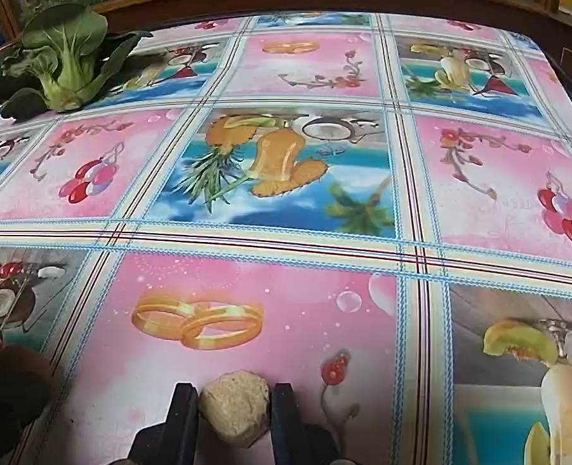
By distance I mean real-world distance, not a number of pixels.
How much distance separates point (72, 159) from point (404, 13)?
3.330ft

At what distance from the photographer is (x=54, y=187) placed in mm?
218

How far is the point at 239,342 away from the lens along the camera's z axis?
13.5 centimetres

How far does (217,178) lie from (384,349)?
125 mm

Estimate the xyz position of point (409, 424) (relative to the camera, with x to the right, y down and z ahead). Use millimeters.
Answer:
(42, 60, 111)

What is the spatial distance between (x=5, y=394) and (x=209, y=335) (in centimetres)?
7.6

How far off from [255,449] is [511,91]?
13.12 inches

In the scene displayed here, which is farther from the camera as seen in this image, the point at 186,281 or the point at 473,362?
the point at 186,281

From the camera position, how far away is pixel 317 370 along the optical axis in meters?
0.126

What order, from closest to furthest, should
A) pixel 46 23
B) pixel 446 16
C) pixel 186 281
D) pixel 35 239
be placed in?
pixel 186 281 → pixel 35 239 → pixel 46 23 → pixel 446 16

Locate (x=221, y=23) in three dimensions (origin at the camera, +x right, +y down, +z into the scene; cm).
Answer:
(-6.4, -24.3, 40.1)

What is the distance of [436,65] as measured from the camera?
0.305 m

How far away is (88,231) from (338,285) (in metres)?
0.127

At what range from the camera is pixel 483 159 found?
0.701 ft

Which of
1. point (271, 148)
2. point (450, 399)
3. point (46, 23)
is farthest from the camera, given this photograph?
point (46, 23)

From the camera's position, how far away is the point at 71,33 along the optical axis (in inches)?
10.86

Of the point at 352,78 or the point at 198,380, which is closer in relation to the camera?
the point at 198,380

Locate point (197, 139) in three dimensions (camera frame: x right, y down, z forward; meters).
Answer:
(-0.054, -0.060, 0.238)

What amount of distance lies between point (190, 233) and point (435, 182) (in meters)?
0.128

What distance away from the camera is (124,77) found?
350mm

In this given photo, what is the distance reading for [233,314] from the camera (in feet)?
0.471

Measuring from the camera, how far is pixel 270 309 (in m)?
0.145

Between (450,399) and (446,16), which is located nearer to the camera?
(450,399)
